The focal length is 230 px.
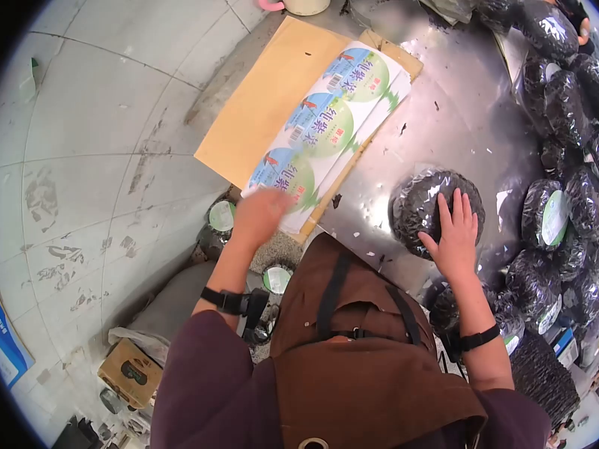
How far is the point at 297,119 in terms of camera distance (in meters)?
0.43

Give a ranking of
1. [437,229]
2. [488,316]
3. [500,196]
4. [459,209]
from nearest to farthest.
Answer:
[488,316] < [459,209] < [437,229] < [500,196]

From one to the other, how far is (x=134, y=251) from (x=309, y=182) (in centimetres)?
70.6

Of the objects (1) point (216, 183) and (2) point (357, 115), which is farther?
(1) point (216, 183)

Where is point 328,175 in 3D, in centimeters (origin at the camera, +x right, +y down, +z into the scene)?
(5.7, -9.8, 45.5)

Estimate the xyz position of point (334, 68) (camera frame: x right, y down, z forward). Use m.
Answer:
(0.066, -0.326, 0.395)

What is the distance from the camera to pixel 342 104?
1.328 ft

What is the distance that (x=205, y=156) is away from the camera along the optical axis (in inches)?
20.18

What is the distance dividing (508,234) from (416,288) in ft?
1.05

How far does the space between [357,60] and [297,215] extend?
359 mm

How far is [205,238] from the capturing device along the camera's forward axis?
1248mm

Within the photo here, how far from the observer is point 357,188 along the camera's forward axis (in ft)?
1.62

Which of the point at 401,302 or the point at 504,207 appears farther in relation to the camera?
the point at 504,207

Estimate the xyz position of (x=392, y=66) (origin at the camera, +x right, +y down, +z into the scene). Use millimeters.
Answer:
(185, -331, 368)

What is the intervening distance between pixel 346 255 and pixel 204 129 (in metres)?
0.48

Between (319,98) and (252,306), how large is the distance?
40.8 cm

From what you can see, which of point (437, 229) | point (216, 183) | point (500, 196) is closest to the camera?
point (437, 229)

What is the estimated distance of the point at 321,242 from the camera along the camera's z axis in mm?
667

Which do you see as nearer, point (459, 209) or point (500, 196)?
point (459, 209)

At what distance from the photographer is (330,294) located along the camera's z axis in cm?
41.9

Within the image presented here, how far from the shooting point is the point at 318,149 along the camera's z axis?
433 millimetres

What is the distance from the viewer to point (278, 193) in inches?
14.27

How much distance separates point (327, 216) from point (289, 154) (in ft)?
0.54
